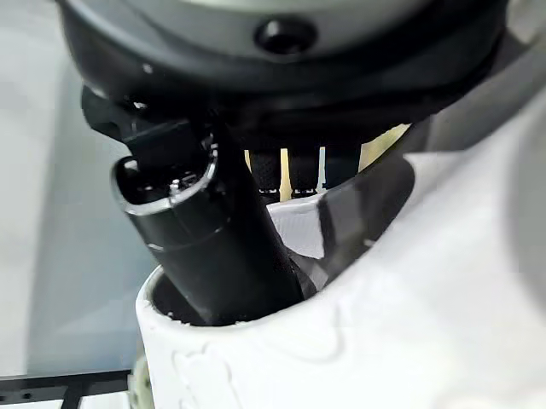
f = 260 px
From the lens, the surface at (336,264) is about 10 cm away.
Looking at the surface at (202,297) and the surface at (179,38), the camera sits closer to the surface at (179,38).
The surface at (464,365) appears at a camera distance of 4 cm.
The depth of the surface at (525,37) is 5 cm.
The estimated depth of the surface at (398,302) from the camera is 5 cm.
The camera is separated from the surface at (293,378) by 6 cm.
The estimated distance from the surface at (398,302) to the surface at (525,37) is 6 cm.
